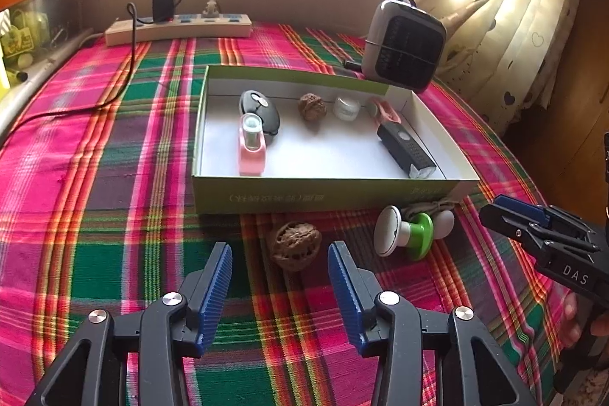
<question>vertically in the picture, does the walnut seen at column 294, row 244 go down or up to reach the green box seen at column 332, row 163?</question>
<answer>up</answer>
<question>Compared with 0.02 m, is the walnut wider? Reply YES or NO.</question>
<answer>YES</answer>
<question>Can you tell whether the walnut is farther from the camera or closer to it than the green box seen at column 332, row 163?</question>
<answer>closer</answer>
